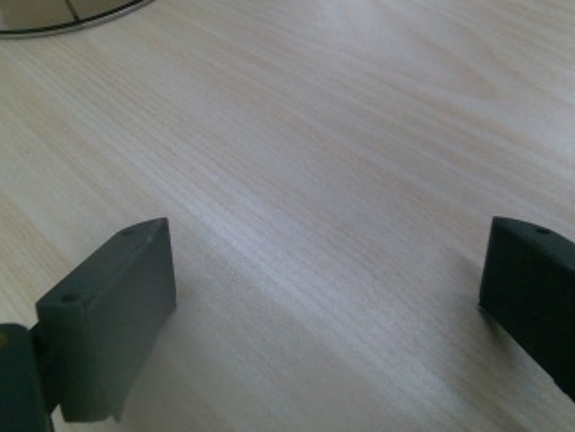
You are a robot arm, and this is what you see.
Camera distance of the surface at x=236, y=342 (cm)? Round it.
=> I'd say 10 cm.
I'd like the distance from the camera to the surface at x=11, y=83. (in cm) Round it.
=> Roughly 14 cm from the viewpoint.
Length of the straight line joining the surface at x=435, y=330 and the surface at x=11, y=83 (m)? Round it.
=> I get 0.17 m.
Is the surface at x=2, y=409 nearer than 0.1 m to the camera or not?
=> Yes
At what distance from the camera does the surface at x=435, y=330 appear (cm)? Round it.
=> It's roughly 10 cm from the lens.
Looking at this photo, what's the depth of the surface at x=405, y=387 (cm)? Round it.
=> It's roughly 9 cm from the lens.
